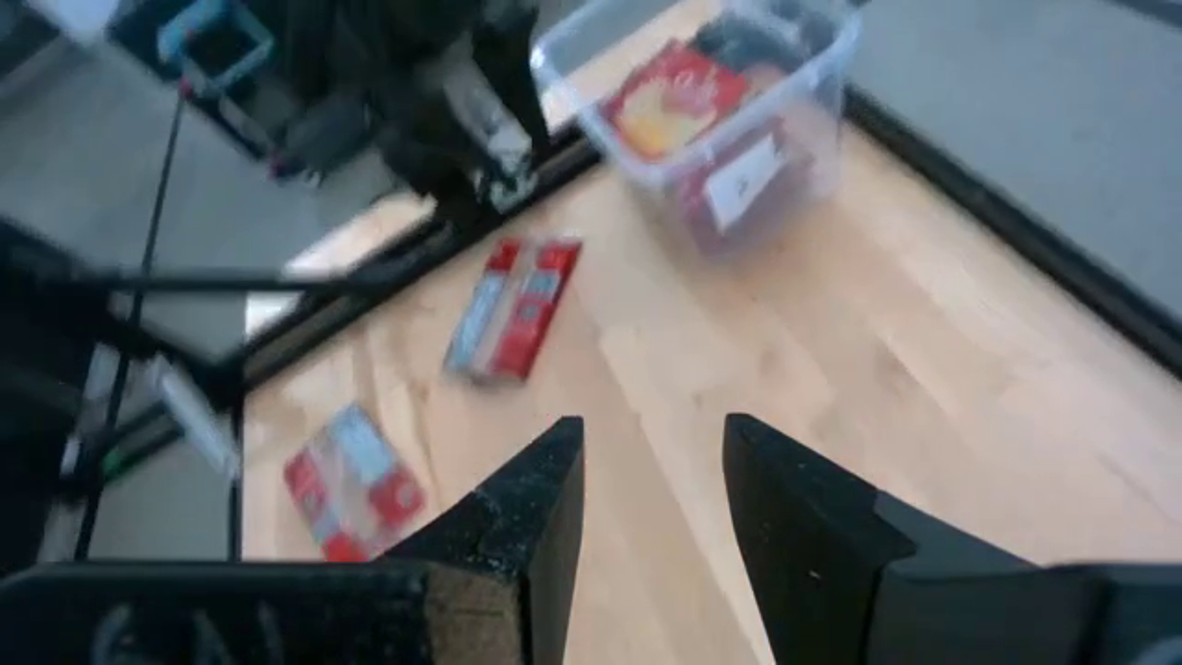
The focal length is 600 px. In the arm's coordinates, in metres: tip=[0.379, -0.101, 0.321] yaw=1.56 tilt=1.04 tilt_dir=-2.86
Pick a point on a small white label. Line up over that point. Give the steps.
Small white label: at (735, 183)
Going straight down, the gripper lands at: (846, 654)
Offset right in the image ≈ 0.000 m
Offset up in the image ≈ 0.301 m
Image right, in the arm's axes = (cos(yaw), sin(yaw)) = (cos(1.56), sin(1.56)) = (0.011, 1.000)
Image up, in the arm's axes = (-sin(yaw), cos(yaw)) = (-1.000, 0.011)
Move = offset right × image right + offset up × image up = 0.000 × (0.011, 1.000) + 0.301 × (-1.000, 0.011) = (-0.301, 0.003) m
Target = tip + move = (0.379, -0.101) + (-0.301, 0.003) = (0.078, -0.098) m
Distance to move = √((-0.301)² + 0.003²) = 0.301 m
Lined up before moving (within 0.02 m)? 0.301 ≥ 0.02, so no
